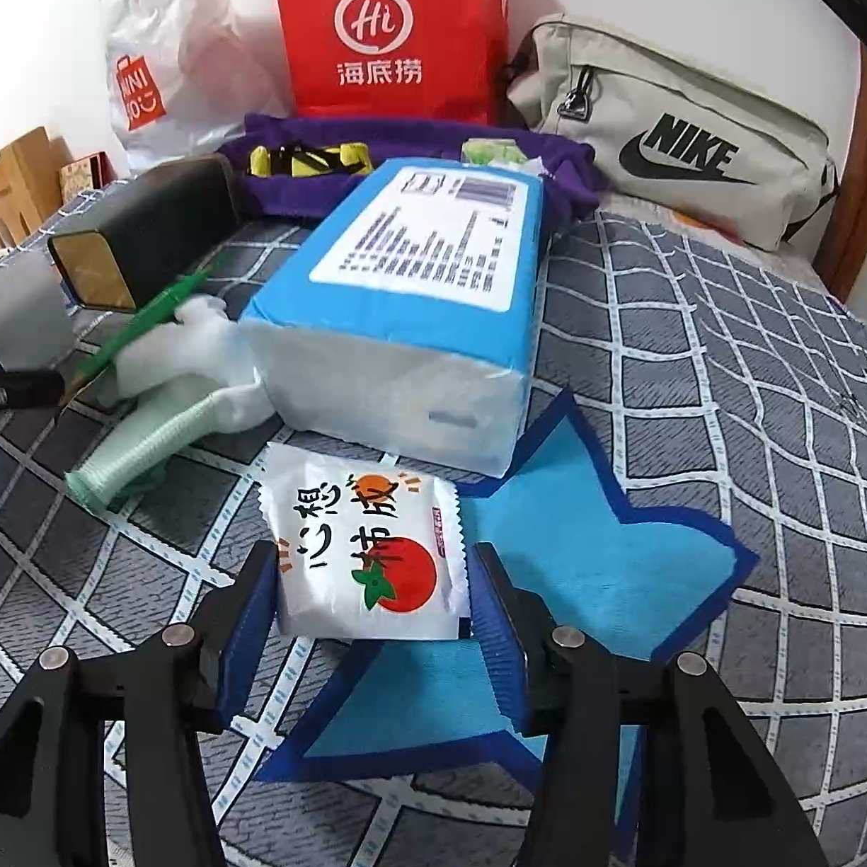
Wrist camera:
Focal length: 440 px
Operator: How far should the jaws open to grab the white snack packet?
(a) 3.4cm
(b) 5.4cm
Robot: b
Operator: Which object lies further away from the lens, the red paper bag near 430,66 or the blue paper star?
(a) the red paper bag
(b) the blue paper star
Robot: a
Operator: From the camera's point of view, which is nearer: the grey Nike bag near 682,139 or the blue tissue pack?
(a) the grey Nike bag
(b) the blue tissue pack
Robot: b
